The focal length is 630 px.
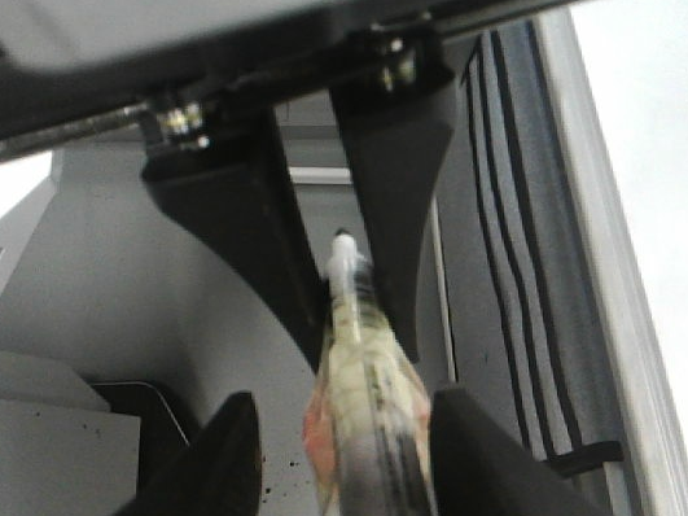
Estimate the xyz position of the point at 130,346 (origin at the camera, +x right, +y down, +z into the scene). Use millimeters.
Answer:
(-383, 159, 1143)

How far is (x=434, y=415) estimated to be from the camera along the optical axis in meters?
0.112

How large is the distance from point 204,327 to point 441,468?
3.617 ft

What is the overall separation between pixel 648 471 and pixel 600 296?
0.277ft

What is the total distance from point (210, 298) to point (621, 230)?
3.165ft

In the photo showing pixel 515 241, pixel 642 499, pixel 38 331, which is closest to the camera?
pixel 642 499

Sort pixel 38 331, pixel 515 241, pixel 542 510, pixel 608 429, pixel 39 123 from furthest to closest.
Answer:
pixel 38 331 → pixel 515 241 → pixel 608 429 → pixel 39 123 → pixel 542 510

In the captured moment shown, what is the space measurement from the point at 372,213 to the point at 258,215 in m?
0.022

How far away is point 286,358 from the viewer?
3.780 ft

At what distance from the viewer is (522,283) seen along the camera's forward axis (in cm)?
49.0

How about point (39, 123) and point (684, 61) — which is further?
point (684, 61)

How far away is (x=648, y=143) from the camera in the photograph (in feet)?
1.043

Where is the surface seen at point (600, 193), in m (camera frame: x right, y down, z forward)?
(0.133, -0.033, 0.331)

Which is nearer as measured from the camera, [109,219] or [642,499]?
[642,499]

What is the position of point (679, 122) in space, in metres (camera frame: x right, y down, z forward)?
(0.162, -0.065, 0.308)

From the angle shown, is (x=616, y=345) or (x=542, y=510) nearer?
(x=542, y=510)

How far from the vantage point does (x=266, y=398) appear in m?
1.117

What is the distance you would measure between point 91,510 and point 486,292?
52.4 centimetres

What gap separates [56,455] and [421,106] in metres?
0.700

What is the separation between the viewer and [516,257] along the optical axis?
0.504m

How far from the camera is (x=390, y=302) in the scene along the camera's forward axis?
141mm

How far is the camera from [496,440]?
9.2cm

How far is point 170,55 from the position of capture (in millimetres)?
102
